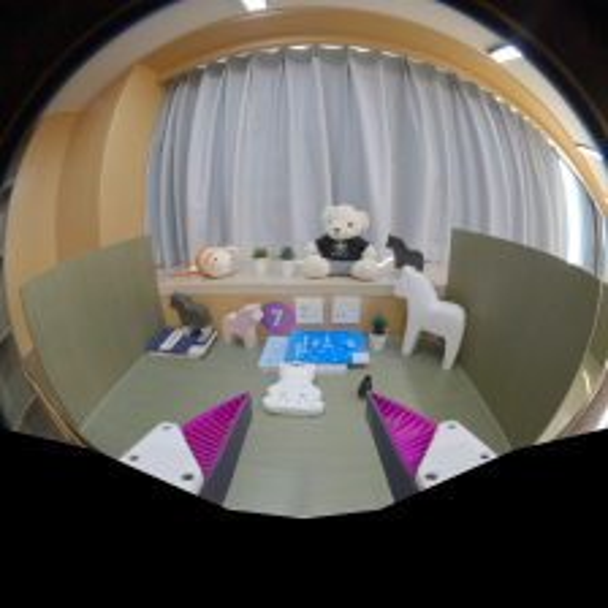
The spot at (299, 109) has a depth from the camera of 86.3 cm.
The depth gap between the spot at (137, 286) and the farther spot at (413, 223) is 41.4 cm.
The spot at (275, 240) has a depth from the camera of 117.6 cm.
